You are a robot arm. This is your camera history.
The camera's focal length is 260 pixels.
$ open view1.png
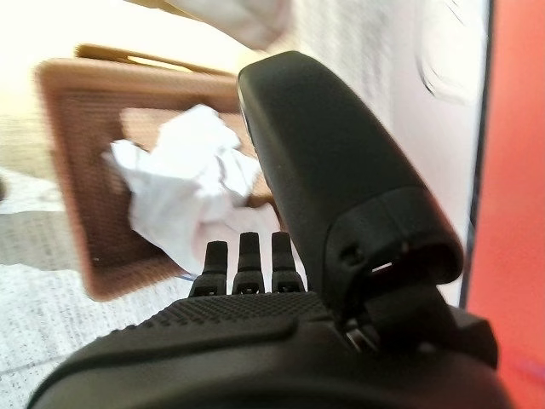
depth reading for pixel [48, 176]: 532 mm
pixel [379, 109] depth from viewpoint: 1171 mm
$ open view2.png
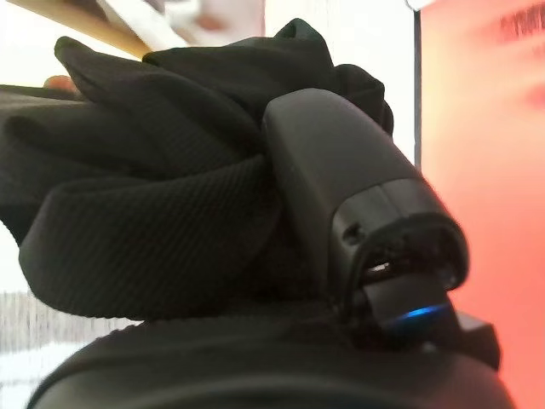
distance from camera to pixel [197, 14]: 465 mm
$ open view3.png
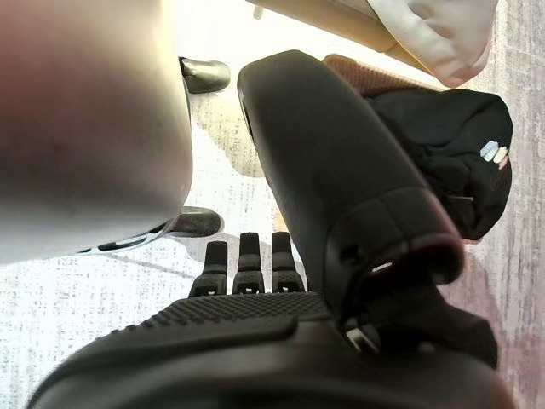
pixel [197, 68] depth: 681 mm
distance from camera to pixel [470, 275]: 941 mm
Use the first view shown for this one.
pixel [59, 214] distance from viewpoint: 556 mm
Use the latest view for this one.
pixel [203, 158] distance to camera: 717 mm
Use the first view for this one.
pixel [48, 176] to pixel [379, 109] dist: 1199 mm
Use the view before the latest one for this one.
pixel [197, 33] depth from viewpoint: 494 mm
